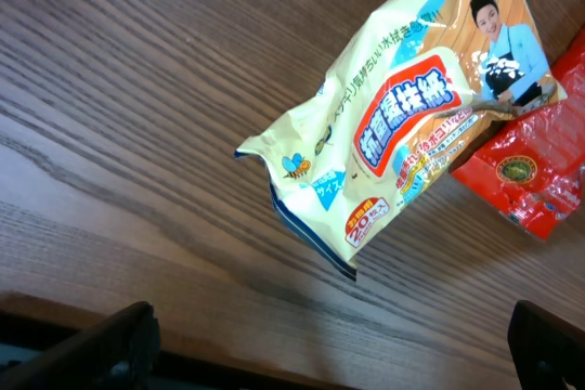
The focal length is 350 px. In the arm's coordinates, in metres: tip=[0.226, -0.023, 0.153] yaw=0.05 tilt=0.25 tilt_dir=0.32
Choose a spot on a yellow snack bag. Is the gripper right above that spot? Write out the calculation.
Yellow snack bag: at (440, 70)
Going straight down, the gripper lands at: (282, 174)
Gap right in the image ≈ 0.097 m
Gap up in the image ≈ 0.057 m
Image right, in the arm's axes = (cos(yaw), sin(yaw)) = (cos(0.05), sin(0.05)) = (0.999, 0.050)
Image up, in the arm's axes = (-sin(yaw), cos(yaw)) = (-0.050, 0.999)
Move = gap right × image right + gap up × image up = 0.097 × (0.999, 0.050) + 0.057 × (-0.050, 0.999) = (0.094, 0.062) m
New position = tip + move = (0.226, -0.023) + (0.094, 0.062) = (0.320, 0.039) m
Distance to move = √(0.094² + 0.062²) = 0.113 m
Lined up (within 0.02 m)? 0.113 ≥ 0.02, so no
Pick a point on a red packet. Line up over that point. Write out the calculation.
Red packet: at (522, 171)
Going straight down, the gripper lands at: (282, 174)
Gap right in the image ≈ 0.185 m
Gap up in the image ≈ -0.016 m
Image right, in the arm's axes = (cos(yaw), sin(yaw)) = (cos(0.05), sin(0.05)) = (0.999, 0.050)
Image up, in the arm's axes = (-sin(yaw), cos(yaw)) = (-0.050, 0.999)
Move = gap right × image right + gap up × image up = 0.185 × (0.999, 0.050) + (-0.016) × (-0.050, 0.999) = (0.186, -0.007) m
New position = tip + move = (0.226, -0.023) + (0.186, -0.007) = (0.412, -0.030) m
Distance to move = √(0.186² + (-0.007)²) = 0.186 m
Lined up already (within 0.02 m)? 0.186 ≥ 0.02, so no
